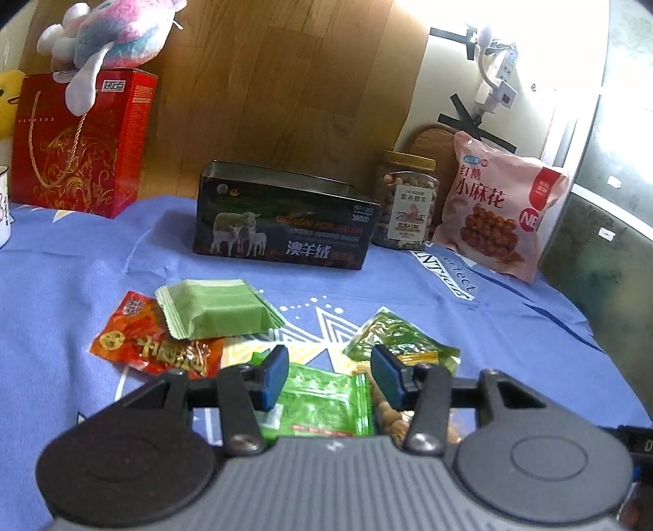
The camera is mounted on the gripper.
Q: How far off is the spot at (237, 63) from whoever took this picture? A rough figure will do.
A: 14 inches
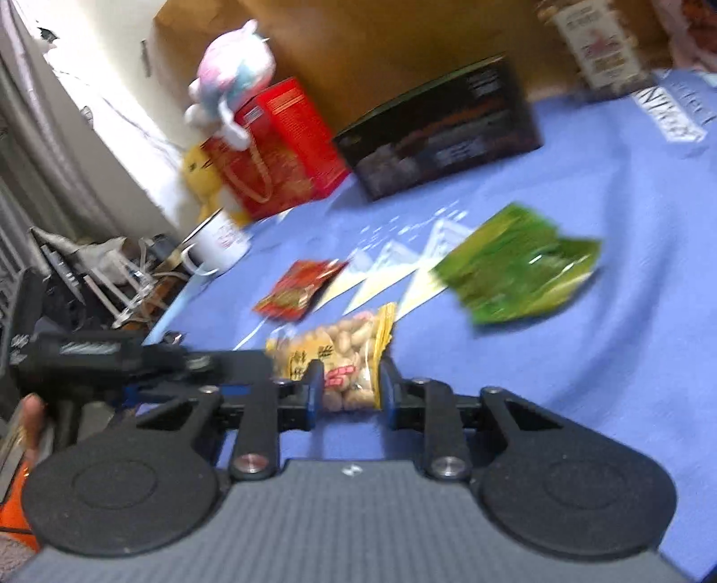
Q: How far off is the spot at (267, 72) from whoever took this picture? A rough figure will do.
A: 17 inches
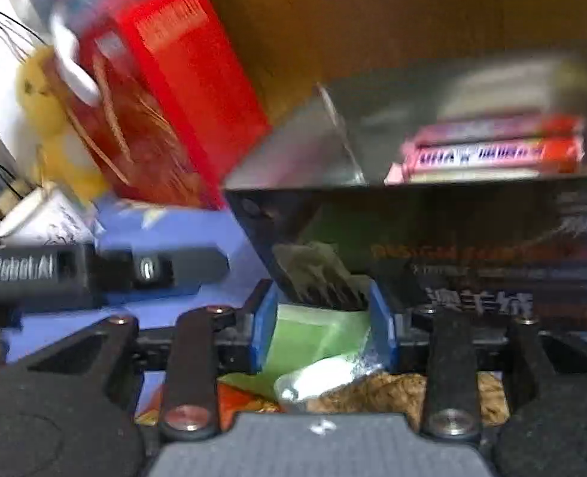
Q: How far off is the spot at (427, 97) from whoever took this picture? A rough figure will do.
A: 9 inches
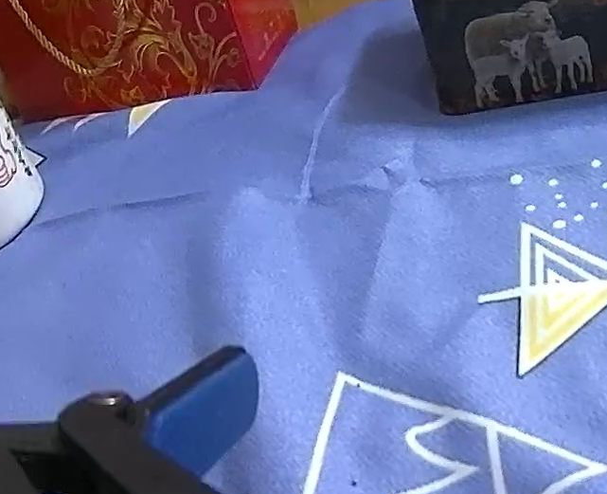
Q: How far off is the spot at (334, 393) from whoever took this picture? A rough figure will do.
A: 9 inches
